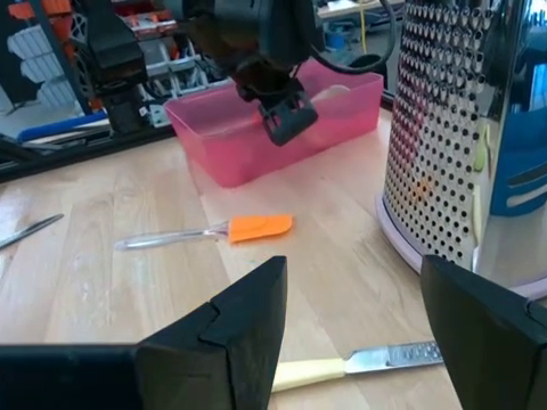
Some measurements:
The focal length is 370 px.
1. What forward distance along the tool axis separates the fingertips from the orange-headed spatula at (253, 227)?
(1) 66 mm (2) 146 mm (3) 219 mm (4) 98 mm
3
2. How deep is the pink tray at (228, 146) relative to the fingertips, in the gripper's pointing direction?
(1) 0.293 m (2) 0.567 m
1
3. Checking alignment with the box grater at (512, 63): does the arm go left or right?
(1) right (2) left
1
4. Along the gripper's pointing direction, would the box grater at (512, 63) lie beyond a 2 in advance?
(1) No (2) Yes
2
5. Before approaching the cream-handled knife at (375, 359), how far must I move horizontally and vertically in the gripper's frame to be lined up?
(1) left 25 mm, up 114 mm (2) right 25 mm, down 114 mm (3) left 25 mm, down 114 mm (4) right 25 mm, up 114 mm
2
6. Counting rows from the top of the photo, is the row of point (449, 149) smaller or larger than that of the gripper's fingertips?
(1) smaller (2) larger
1
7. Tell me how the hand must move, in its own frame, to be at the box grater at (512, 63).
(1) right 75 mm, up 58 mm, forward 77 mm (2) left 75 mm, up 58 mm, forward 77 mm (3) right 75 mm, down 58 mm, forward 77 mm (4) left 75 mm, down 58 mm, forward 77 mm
1
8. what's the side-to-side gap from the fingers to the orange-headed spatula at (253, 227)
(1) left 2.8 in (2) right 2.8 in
1
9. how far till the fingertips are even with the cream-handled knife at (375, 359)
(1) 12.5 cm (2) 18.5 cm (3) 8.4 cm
3
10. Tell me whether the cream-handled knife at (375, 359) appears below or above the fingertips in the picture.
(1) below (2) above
1
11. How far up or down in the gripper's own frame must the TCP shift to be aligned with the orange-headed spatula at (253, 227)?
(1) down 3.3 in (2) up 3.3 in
1
